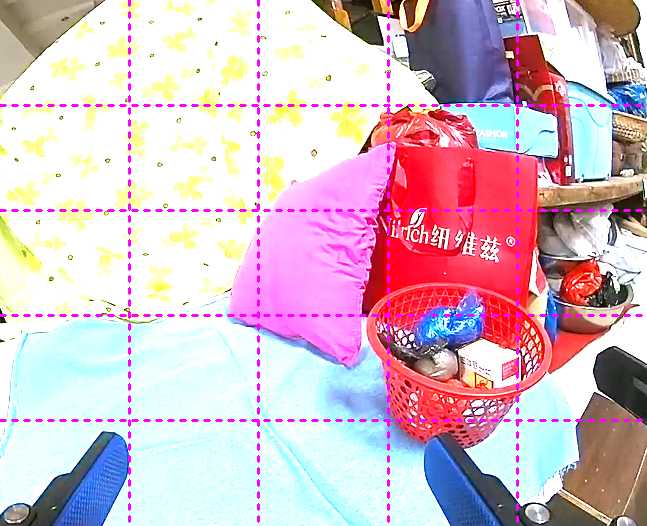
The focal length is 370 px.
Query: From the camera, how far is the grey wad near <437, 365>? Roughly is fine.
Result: approximately 39 centimeters
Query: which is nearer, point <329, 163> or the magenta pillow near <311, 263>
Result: the magenta pillow near <311, 263>
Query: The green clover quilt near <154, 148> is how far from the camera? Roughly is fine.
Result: approximately 109 centimeters
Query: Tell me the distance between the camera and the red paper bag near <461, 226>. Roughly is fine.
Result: approximately 56 centimeters
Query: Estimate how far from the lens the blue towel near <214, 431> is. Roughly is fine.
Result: approximately 47 centimeters
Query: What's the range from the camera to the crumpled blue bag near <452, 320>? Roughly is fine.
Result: approximately 46 centimeters
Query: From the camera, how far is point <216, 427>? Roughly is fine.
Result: approximately 48 centimeters
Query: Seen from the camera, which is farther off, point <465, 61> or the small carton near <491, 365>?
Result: point <465, 61>
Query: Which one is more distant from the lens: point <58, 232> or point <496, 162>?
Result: point <58, 232>
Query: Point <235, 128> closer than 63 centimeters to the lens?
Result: no
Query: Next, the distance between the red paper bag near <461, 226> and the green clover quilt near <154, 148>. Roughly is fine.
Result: approximately 98 centimeters
